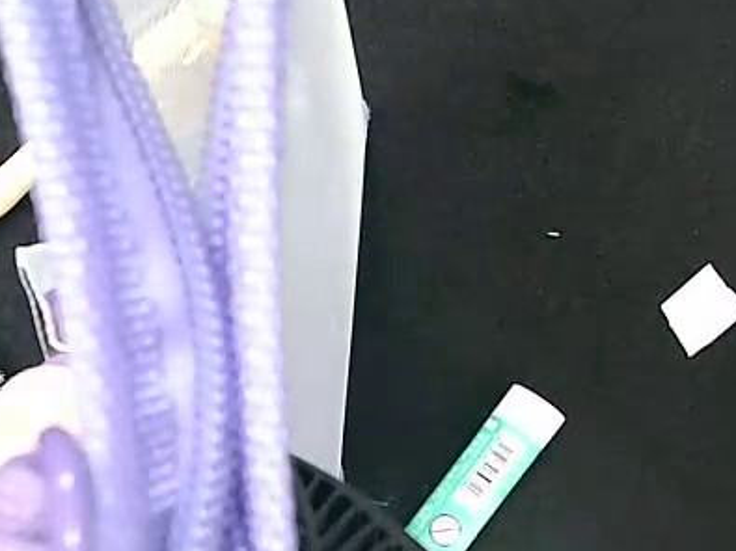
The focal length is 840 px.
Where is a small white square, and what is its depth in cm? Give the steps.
Location: (703, 306)
Edges: (675, 332), (729, 286)
Apparent size = √((729 - 675)² + (332 - 286)²) = 71 px
Physical size ≈ 2.4 cm
Depth = focal length · physical size / apparent size = 840 · 2.4 / 71 = 28.4 cm
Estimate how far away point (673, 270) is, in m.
0.28
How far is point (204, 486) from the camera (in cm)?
10.3
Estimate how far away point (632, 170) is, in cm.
27.9
